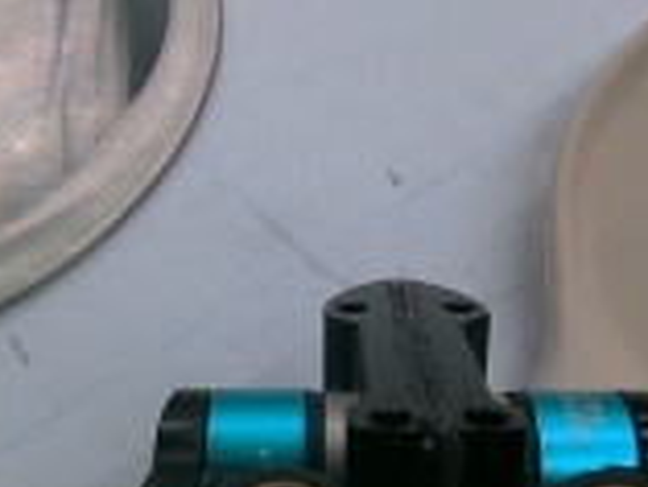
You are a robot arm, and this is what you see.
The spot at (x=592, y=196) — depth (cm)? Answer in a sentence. Looking through the camera, the spot at (x=592, y=196) is about 14.4 cm away.
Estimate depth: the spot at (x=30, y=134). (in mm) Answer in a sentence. The spot at (x=30, y=134) lies at roughly 146 mm from the camera.
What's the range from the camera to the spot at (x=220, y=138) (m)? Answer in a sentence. The distance between the lens and the spot at (x=220, y=138) is 0.156 m.
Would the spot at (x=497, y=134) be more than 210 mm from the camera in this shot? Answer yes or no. No
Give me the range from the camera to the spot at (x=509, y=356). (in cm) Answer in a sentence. Seen from the camera, the spot at (x=509, y=356) lies at a depth of 13.5 cm.
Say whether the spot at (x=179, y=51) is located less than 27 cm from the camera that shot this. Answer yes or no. Yes
